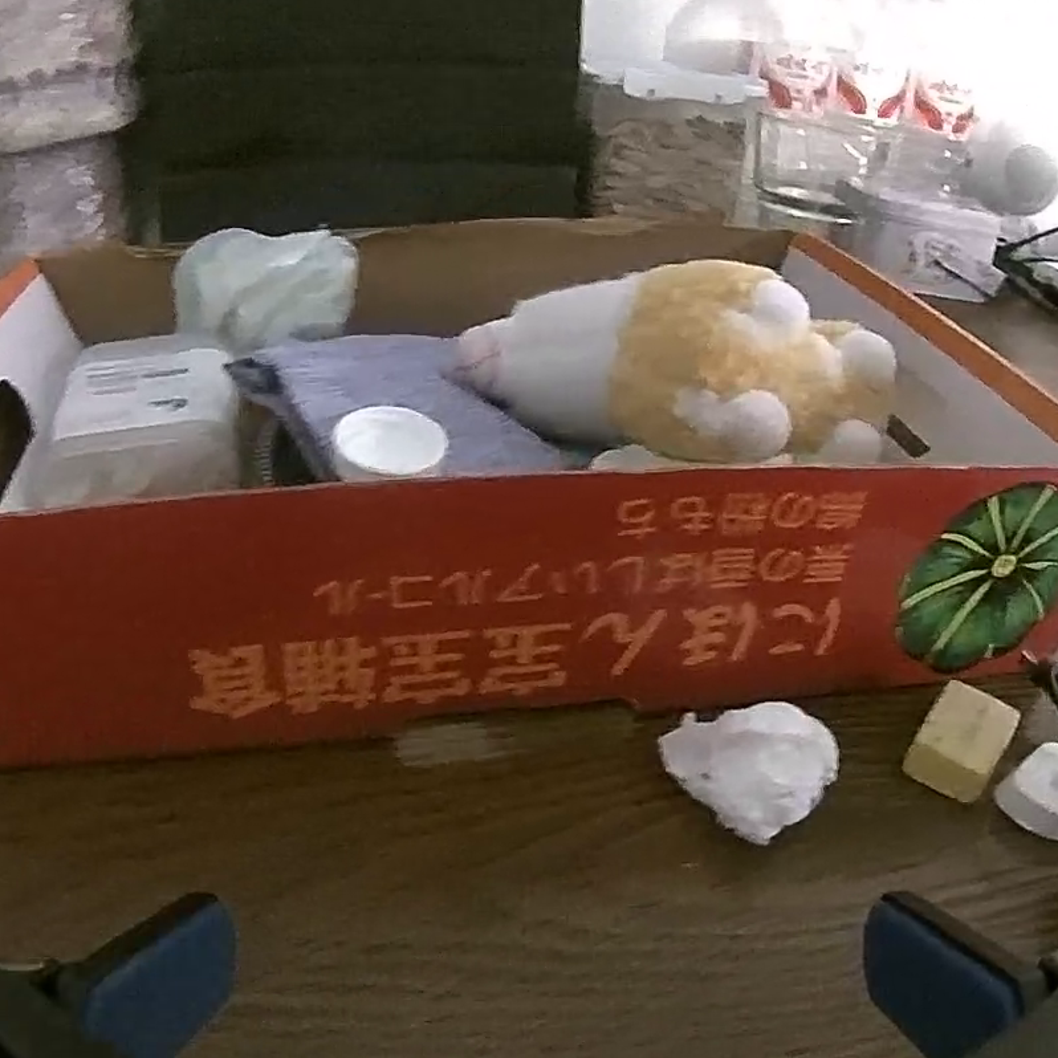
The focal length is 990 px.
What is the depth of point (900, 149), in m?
0.618
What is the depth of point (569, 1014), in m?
0.183
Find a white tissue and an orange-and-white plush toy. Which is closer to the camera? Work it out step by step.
White tissue: at (761, 765), depth ≈ 21.1 cm
Orange-and-white plush toy: at (695, 358), depth ≈ 25.6 cm
Depths: 21.1 < 25.6
Answer: white tissue
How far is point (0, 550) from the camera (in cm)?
17.9
